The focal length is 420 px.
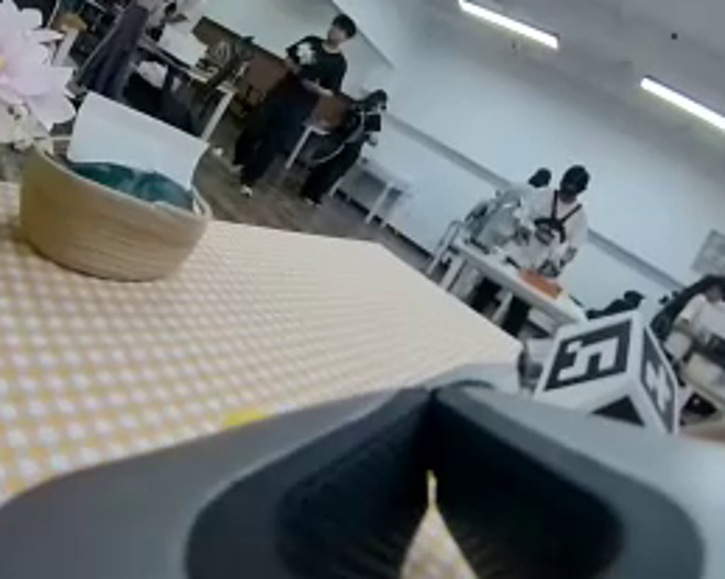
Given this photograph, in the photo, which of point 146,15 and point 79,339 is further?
point 146,15

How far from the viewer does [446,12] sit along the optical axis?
4.613 meters

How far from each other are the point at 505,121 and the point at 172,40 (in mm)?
3738

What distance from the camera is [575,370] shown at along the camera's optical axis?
228mm

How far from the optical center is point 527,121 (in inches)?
177.00

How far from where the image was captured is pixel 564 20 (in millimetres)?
3673

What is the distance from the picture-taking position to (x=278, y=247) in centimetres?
78.9

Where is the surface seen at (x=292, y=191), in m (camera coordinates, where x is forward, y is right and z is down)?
(4.698, -0.808, -1.084)

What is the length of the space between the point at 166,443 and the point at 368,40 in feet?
18.239

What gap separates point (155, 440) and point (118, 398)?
4.3 centimetres

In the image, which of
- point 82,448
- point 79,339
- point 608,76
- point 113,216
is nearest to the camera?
point 82,448

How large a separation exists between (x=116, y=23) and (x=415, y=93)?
366.0 cm

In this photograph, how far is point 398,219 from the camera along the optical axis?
5.373 m

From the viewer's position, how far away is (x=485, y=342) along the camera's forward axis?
3.177 feet

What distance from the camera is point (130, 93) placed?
7.900 feet

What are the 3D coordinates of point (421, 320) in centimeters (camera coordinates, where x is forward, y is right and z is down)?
(88.2, 12.0, 6.6)

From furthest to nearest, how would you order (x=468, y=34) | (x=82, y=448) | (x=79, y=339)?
1. (x=468, y=34)
2. (x=79, y=339)
3. (x=82, y=448)

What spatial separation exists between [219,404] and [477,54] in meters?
5.428

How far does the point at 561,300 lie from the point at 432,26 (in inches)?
168.75

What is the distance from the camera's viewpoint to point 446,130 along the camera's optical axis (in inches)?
193.87

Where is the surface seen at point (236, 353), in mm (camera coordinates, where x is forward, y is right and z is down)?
(438, -127, 67)

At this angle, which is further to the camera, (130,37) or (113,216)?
(130,37)

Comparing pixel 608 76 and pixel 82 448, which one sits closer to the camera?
pixel 82 448
